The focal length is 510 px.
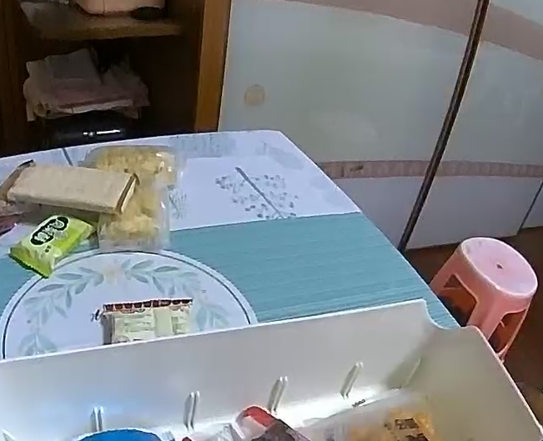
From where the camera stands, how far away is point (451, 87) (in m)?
1.402

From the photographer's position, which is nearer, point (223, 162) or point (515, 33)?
point (223, 162)

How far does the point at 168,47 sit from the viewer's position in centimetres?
111.1

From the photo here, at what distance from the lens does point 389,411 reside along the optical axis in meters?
0.313

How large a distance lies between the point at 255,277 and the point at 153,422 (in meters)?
0.184

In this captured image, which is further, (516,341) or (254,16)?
(516,341)

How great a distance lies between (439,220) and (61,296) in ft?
5.128

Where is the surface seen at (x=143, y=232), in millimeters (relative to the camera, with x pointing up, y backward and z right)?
(-9, -442, -111)

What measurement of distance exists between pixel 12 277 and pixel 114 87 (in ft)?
3.159

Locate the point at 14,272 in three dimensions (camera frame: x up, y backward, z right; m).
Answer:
(-0.038, -0.397, -0.217)

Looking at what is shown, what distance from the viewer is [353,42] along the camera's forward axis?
1164 mm

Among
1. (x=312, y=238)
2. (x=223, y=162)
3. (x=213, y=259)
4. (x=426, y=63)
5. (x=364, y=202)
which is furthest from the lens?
(x=364, y=202)

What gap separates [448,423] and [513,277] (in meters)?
1.064

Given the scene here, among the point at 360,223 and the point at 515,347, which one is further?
the point at 515,347

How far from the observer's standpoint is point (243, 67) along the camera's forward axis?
1.072 m

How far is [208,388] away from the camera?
29.7cm

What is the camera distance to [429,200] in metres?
1.648

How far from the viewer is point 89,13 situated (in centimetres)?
102.3

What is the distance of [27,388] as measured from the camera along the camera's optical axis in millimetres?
238

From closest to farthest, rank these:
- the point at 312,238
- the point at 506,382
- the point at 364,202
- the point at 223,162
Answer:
the point at 506,382, the point at 312,238, the point at 223,162, the point at 364,202

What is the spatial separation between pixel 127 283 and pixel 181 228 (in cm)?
9.4

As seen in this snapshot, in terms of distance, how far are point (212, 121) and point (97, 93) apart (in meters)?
0.343

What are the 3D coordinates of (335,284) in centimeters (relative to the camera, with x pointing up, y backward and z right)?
(-5.6, -46.8, 5.9)
